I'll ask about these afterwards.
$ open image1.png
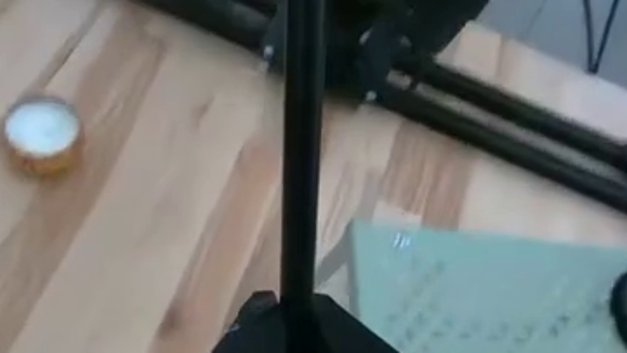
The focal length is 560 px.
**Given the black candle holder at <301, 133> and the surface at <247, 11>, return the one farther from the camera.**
the surface at <247, 11>

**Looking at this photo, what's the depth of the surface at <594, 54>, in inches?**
approximately 87.8 in

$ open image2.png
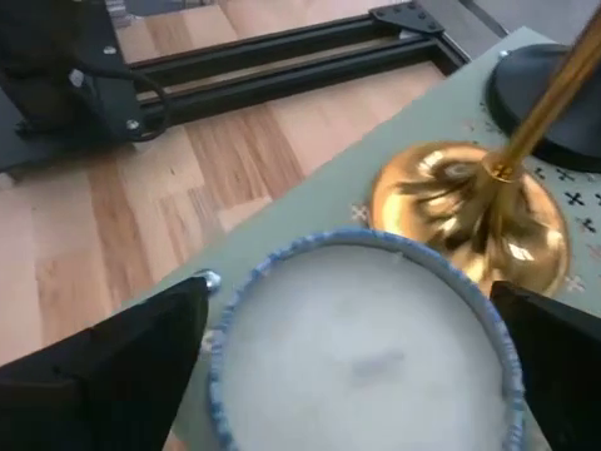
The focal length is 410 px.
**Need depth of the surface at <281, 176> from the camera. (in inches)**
approximately 13.6 in

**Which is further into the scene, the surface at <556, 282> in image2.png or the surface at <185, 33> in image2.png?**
the surface at <185, 33> in image2.png

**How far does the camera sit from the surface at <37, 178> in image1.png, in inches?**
approximately 17.0 in

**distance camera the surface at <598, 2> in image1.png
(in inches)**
approximately 95.6 in

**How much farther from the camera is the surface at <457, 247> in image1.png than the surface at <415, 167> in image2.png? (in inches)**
7.6 in

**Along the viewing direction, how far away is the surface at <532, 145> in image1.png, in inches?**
approximately 23.8 in

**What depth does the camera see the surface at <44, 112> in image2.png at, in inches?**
approximately 12.4 in

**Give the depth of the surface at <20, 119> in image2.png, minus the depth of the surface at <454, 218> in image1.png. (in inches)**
-8.3 in

